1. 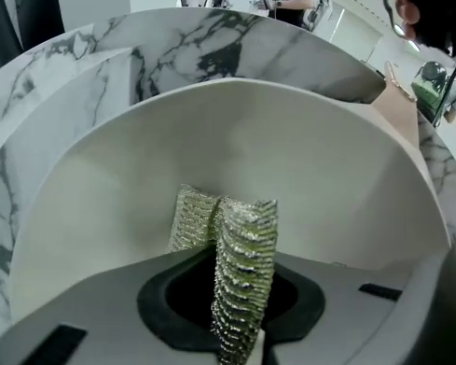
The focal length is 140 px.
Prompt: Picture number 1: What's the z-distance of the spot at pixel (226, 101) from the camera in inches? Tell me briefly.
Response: Roughly 3.2in from the viewpoint.

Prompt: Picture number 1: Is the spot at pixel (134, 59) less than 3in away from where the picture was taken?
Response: No

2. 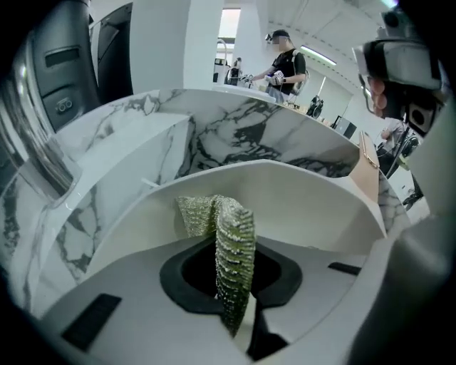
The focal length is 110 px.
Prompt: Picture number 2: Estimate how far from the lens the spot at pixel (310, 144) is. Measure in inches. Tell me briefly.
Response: 5.9in or so.

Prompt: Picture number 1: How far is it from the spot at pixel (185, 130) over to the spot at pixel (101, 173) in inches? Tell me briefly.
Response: Approximately 2.8in.

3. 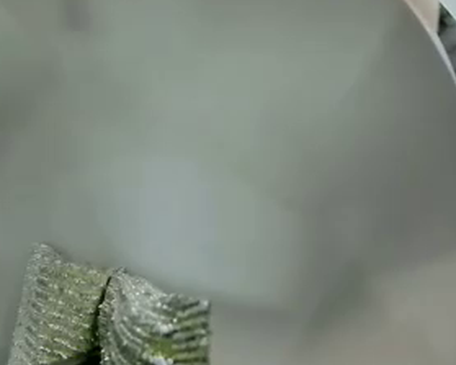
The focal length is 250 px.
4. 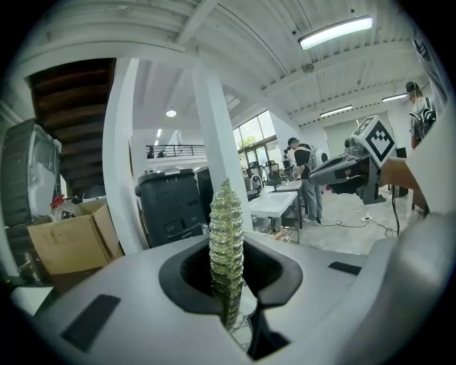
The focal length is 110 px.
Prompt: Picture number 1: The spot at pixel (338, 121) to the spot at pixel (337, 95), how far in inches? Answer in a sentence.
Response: I get 4.6in.

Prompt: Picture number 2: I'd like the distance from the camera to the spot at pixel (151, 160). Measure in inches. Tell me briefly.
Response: Close to 4.4in.

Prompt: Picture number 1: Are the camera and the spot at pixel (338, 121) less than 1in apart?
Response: No

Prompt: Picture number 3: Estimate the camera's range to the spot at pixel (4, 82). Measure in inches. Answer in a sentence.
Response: It's roughly 3.3in from the lens.

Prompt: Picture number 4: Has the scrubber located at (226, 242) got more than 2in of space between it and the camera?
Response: Yes

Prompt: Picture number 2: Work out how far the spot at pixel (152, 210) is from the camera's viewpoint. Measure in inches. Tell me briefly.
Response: Approximately 3.6in.

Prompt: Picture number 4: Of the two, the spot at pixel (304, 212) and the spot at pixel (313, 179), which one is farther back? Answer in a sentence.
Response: The spot at pixel (304, 212) is further.

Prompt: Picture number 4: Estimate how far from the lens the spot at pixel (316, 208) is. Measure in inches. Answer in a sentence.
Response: It's 67.3in away.

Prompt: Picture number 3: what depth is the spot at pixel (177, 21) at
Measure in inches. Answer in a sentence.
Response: I'd estimate 4.9in.

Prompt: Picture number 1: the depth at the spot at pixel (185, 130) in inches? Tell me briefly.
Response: 3.6in, roughly.

